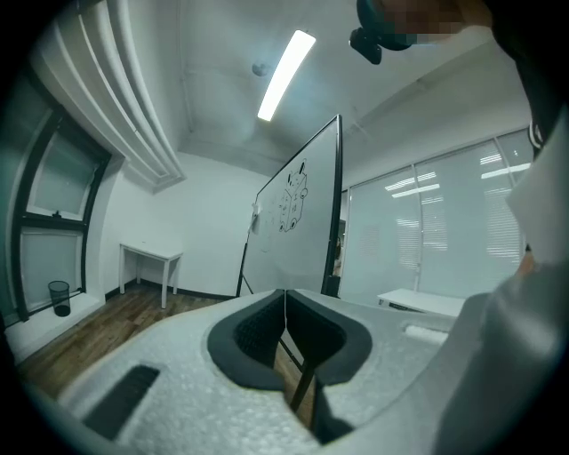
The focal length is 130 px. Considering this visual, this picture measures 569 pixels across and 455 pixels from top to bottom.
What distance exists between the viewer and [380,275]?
1485 mm

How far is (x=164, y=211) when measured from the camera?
1881 millimetres

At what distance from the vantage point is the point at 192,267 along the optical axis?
79.78 inches

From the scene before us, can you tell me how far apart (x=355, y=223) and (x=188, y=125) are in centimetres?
371.0

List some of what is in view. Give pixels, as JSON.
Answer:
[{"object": "whiteboard", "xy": [298, 231]}]

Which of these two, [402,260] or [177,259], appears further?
[177,259]

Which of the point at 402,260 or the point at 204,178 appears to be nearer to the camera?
the point at 402,260

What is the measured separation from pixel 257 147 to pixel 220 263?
2.575 m

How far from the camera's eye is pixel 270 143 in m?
2.877

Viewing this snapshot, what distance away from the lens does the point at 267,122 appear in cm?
230.1

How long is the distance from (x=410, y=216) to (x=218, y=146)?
138.92 inches

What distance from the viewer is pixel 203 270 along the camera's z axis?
209.7 cm

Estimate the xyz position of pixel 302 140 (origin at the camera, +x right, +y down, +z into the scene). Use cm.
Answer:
(39.8, -192.8, 273.5)

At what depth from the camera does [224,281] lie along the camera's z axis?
223.7 centimetres

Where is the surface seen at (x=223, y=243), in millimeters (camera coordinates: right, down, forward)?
(-1106, 329, 2278)

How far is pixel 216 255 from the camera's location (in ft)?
7.268

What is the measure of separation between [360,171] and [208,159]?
9.430ft
